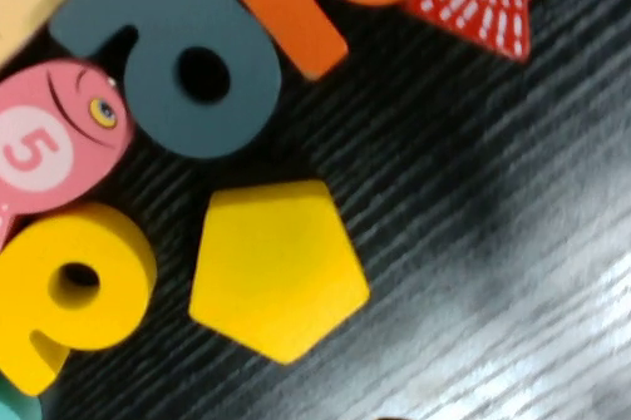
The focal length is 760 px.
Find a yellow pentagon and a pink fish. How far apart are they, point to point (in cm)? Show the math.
Yellow pentagon: pixel (279, 278), depth ≈ 15.0 cm
Pink fish: pixel (50, 131), depth ≈ 13.8 cm
Offset in the image plane ≈ 4.9 cm
Depth offset = 15.0 − 13.8 = 1.2 cm
Total distance = √(offset in the image plane² + depth offset²) = √(4.9² + 1.2²) = 5.0 cm
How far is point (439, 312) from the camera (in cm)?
16.4
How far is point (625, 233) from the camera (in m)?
0.158
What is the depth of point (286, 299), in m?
0.151
